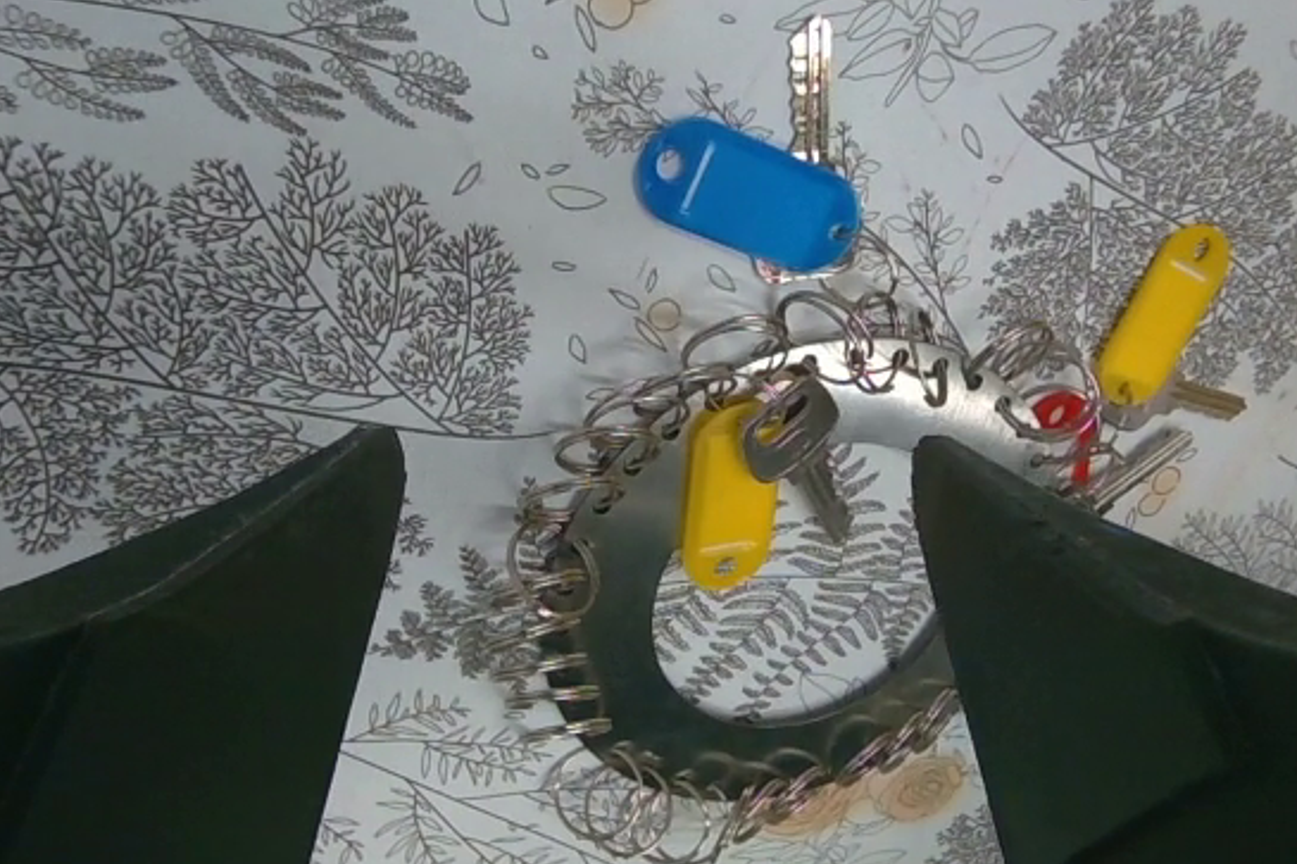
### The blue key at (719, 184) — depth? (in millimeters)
182 millimeters

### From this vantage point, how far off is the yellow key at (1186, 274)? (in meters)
0.230 meters

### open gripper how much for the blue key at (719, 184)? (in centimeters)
2.1 centimeters

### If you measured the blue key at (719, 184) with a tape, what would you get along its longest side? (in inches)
1.9 inches

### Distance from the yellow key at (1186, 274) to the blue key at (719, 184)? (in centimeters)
12.9 centimeters

